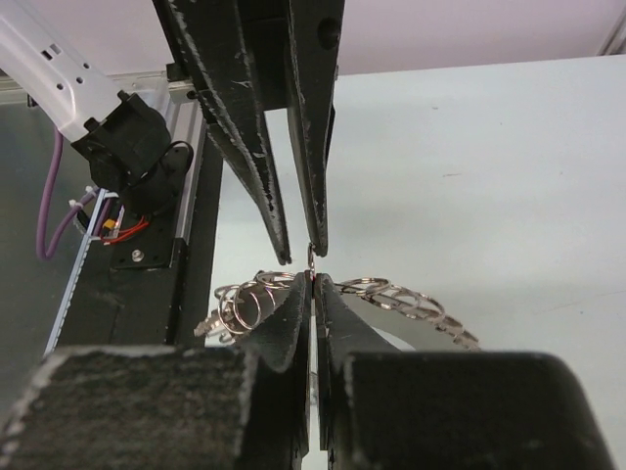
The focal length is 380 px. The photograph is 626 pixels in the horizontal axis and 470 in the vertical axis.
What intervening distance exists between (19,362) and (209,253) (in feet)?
0.738

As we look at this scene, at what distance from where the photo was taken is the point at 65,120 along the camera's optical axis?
36.3 centimetres

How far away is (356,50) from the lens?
0.653 metres

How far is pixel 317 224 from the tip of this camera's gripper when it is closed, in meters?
0.022

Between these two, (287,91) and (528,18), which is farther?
(528,18)

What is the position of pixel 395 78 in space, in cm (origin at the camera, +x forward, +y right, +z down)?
(63.1, 12.9, -26.2)

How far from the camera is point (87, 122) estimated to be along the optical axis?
36.6 centimetres

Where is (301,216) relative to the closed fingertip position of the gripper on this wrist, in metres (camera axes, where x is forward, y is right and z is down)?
(0.335, -0.019, -0.043)

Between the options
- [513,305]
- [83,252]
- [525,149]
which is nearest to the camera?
[513,305]

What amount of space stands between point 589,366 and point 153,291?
1.513 feet

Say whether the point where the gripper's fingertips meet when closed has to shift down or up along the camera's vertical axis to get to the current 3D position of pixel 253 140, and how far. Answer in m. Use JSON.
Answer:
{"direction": "up", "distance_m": 0.052}

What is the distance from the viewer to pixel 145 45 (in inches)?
25.13

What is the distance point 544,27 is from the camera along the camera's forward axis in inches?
25.20

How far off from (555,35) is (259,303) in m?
0.751

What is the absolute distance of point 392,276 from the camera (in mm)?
435

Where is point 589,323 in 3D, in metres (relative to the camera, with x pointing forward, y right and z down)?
(0.394, 0.283, 0.090)

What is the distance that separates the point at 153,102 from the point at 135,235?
0.912ft

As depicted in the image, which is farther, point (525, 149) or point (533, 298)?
point (525, 149)

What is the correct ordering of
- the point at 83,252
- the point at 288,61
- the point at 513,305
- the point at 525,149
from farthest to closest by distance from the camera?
the point at 525,149
the point at 83,252
the point at 513,305
the point at 288,61

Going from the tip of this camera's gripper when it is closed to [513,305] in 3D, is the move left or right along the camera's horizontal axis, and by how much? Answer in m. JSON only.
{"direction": "right", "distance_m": 0.212}

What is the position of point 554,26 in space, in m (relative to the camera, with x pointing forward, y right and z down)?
(0.640, 0.400, -0.356)

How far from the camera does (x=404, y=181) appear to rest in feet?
1.676

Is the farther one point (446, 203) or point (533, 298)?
point (446, 203)

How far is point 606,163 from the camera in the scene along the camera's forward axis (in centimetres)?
51.1

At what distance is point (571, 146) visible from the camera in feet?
1.741

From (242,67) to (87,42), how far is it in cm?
66.8

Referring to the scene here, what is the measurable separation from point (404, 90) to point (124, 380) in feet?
2.136
